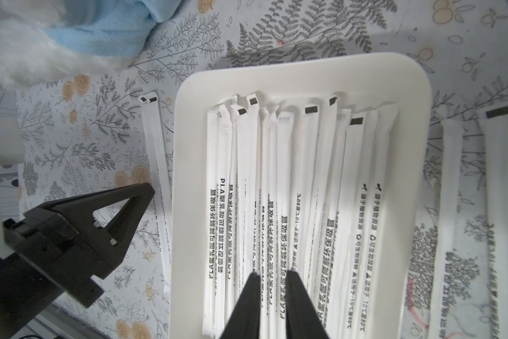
**how far forward along the tool axis is the plush toy located at column 62, row 38 relative to the finger tips
Use m.**
Approximately 0.142 meters.

**Shift needed to aim at the plush toy located at column 62, row 38, excluding any forward motion? Use m.**
0.192 meters left / 0.111 meters up.

